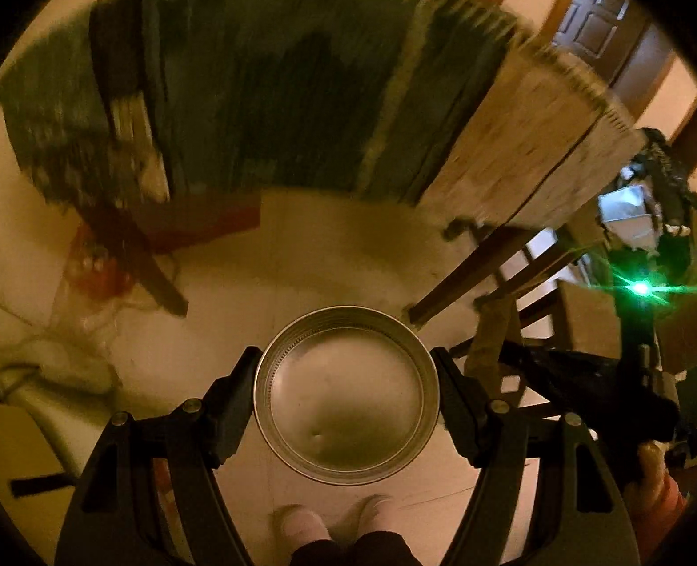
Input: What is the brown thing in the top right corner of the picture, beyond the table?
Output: It is a dark brown paneled door.
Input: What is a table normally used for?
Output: A table is normally used for holding things or for sitting at to eat or work.
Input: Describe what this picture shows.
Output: A black gripper holds a round metal pan above a pale floor, with a cloth-covered wooden table ahead, someone's feet below, and a bright green light on a dark device at the right.
Input: Estimate the camera's range to the round metal tin near <346, 395>. Roughly is fine.
Output: 97 millimeters
Input: By what amount is pixel <261, 220> deeper than pixel <472, 277>? Roughly is fine.
Output: 266 millimeters
